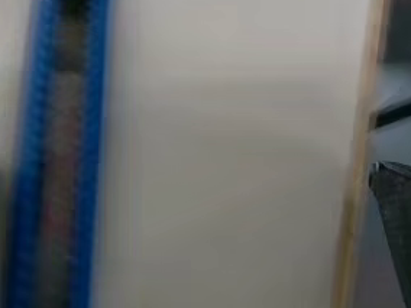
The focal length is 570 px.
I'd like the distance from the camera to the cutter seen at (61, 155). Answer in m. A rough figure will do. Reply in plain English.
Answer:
The depth of the cutter seen at (61, 155) is 0.10 m.
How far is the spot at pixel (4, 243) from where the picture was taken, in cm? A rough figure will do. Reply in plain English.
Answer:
The spot at pixel (4, 243) is at a depth of 10 cm.
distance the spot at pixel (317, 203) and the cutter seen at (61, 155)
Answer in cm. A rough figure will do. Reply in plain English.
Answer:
The distance of the spot at pixel (317, 203) from the cutter seen at (61, 155) is about 5 cm.
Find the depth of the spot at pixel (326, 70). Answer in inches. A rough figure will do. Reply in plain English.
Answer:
The spot at pixel (326, 70) is at a depth of 5 in.
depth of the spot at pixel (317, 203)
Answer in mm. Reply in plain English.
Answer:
The estimated depth of the spot at pixel (317, 203) from the camera is 112 mm.
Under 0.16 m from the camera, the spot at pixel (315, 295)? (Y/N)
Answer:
Y
